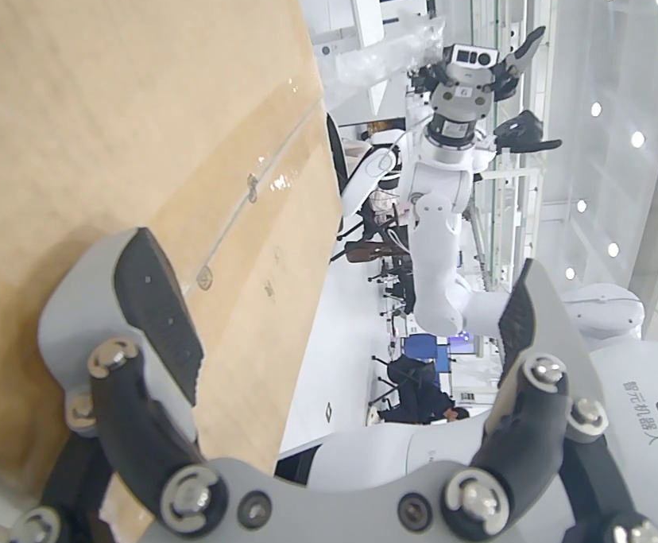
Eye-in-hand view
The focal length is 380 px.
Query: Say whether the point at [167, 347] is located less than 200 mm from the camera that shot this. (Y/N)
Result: Y.
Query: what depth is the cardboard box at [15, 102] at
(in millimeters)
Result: 79 mm.
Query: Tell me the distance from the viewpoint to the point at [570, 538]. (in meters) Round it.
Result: 0.07 m.
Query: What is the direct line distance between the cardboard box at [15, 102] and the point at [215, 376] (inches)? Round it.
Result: 5 in.
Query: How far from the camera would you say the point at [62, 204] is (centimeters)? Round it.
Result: 9 cm.
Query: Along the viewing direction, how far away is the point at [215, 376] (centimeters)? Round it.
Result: 17 cm.
